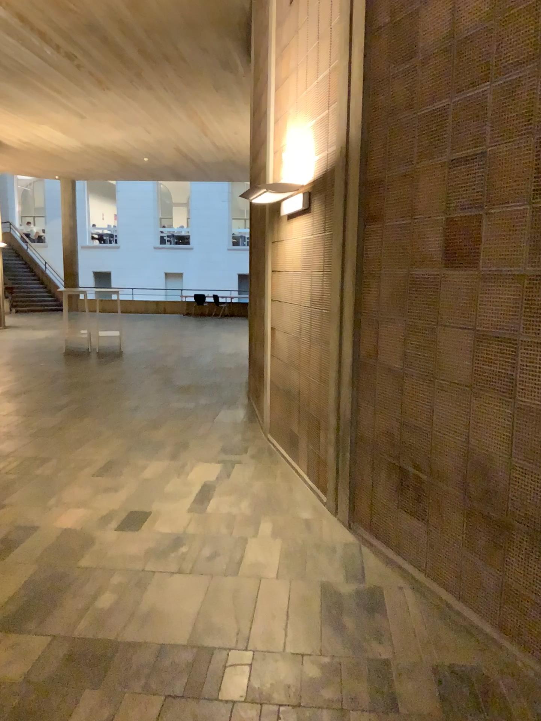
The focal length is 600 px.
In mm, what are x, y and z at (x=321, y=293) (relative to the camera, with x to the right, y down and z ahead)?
(335, -442, 4066)

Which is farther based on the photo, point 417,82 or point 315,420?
point 315,420

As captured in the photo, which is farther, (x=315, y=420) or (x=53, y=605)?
(x=315, y=420)

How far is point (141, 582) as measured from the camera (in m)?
2.99

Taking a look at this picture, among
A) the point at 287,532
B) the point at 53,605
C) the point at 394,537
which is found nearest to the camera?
the point at 53,605

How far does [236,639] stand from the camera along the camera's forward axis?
2.56 m

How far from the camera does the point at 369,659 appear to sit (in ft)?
8.03

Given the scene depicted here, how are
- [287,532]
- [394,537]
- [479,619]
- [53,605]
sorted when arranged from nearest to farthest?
[479,619] → [53,605] → [394,537] → [287,532]

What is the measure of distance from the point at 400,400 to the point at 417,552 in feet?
2.53

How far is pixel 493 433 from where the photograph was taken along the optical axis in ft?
8.23

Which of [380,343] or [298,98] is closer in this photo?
[380,343]

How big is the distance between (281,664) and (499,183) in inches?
83.3

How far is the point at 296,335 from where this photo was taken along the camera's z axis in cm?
463

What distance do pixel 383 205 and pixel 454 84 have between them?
72cm

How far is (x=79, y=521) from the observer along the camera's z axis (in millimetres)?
3699

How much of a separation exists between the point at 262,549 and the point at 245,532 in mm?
236

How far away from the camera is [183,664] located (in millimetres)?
2391

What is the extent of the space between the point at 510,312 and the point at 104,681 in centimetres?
212

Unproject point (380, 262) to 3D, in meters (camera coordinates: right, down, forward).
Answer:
(0.59, -0.52, 3.27)

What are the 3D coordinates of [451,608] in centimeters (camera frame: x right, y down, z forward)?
(82, 115, 276)

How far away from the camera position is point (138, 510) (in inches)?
153

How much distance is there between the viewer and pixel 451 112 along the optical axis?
268 centimetres

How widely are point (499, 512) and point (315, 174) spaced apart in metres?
2.46
